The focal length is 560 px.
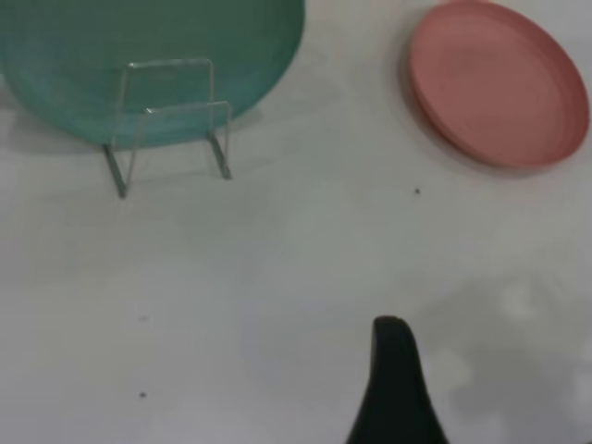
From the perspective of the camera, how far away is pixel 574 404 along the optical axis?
18.61 inches

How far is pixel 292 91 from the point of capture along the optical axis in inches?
20.69

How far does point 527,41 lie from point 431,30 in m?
0.121

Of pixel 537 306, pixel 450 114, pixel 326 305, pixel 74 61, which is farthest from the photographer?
pixel 450 114

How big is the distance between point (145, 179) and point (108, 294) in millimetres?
97

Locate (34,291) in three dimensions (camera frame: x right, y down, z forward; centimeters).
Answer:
(-18.4, 4.4, 39.4)

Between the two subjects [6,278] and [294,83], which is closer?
[6,278]

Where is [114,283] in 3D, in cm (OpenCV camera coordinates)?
(-13.6, 4.0, 41.0)

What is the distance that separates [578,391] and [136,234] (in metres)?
0.383

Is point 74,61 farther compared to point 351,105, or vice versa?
point 351,105

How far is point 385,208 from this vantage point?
50.1 centimetres

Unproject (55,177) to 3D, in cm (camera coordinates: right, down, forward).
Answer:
(-18.6, -3.9, 43.1)

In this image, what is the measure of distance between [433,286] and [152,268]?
9.12 inches

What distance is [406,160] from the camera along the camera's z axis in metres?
0.529

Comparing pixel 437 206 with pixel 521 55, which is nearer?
pixel 437 206

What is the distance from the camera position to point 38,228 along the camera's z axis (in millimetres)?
412

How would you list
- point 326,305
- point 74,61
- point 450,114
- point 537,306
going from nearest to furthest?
point 74,61 → point 326,305 → point 537,306 → point 450,114

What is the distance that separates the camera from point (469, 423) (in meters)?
0.440

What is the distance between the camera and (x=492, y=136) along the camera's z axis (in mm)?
568

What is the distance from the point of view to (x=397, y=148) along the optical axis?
1.745 feet

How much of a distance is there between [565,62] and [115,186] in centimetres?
49.3

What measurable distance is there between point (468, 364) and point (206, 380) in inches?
8.28

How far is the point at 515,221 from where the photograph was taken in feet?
1.757
